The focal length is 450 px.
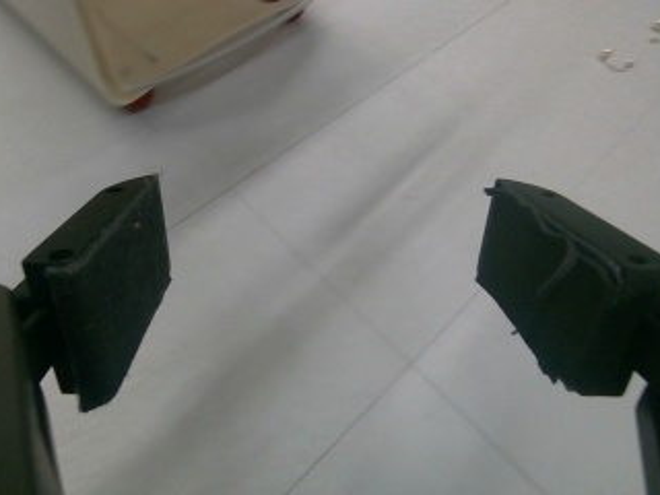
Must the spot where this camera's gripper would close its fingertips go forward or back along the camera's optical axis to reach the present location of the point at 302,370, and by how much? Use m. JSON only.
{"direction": "forward", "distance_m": 0.033}

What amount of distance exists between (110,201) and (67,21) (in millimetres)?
110

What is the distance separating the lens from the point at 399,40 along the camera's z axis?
226 mm

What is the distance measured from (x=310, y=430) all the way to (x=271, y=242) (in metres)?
0.066

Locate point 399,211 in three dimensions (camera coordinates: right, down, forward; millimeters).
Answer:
(26, -14, 174)

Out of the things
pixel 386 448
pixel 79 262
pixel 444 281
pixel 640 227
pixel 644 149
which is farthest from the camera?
pixel 644 149

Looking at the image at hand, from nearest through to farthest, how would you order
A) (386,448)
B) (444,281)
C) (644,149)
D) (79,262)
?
(79,262), (386,448), (444,281), (644,149)

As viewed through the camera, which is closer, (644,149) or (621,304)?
(621,304)

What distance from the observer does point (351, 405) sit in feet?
0.451

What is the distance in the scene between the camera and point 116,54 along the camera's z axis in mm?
157

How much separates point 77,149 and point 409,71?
15.3 centimetres

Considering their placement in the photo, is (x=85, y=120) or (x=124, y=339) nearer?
(x=124, y=339)

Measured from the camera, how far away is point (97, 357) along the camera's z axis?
0.245 feet

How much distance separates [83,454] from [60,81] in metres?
0.161

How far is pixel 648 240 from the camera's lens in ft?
0.588

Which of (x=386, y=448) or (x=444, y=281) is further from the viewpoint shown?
(x=444, y=281)

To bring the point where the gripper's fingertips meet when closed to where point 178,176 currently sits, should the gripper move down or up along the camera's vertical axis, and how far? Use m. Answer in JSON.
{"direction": "up", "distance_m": 0.024}

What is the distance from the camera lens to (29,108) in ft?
0.601

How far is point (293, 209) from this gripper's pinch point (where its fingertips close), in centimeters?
6.5

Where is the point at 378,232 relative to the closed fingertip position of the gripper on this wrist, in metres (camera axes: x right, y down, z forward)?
(0.022, -0.001, 0.061)

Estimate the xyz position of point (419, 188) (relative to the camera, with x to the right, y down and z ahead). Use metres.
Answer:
(0.035, -0.023, 0.180)

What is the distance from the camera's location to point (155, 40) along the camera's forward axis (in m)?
0.166

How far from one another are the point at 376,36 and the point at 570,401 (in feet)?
0.597

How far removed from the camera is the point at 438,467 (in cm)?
13.2

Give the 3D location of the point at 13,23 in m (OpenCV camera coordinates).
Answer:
(-0.157, -0.111, 0.209)

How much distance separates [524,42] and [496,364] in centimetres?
17.3

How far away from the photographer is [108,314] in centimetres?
7.7
